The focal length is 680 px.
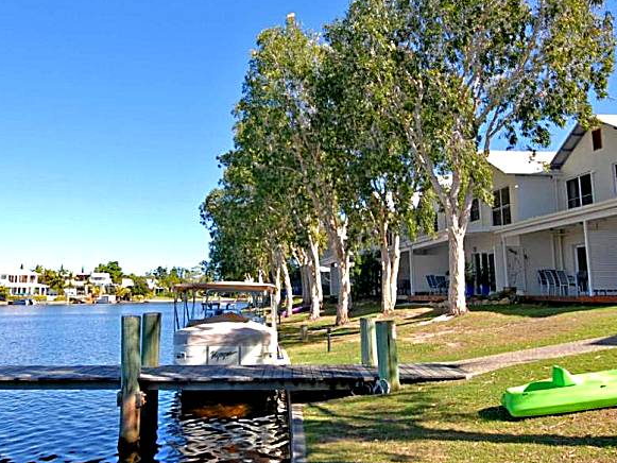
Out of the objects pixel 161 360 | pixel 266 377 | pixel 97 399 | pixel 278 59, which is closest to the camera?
pixel 266 377

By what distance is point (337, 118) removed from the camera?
26.8m

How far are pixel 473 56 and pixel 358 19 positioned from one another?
13.5 ft

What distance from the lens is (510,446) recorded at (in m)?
7.84

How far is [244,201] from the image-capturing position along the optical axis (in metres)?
42.4

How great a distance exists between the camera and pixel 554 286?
28803 mm

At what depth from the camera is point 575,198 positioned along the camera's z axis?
100 ft

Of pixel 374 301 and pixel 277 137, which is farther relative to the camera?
pixel 374 301

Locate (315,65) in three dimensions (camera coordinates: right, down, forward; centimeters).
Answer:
(32, -727, 2946)

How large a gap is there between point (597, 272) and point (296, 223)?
1824 centimetres

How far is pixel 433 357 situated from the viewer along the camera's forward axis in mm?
17670

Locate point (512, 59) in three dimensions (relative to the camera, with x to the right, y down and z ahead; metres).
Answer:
(6.81, -5.75, 22.79)

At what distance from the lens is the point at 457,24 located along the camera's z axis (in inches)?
892

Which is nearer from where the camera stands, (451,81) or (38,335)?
(451,81)

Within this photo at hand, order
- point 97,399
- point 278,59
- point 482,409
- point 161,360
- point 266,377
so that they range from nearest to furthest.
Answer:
point 482,409
point 266,377
point 97,399
point 161,360
point 278,59

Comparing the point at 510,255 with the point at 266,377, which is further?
the point at 510,255

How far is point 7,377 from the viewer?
13.1 m

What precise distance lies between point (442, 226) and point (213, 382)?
28954 mm

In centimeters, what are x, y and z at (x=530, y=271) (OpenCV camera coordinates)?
(1021, 180, 3191)

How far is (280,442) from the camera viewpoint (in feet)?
43.0

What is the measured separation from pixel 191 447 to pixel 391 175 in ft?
53.1

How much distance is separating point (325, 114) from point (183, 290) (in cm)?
1107

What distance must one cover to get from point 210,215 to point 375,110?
40.1 m
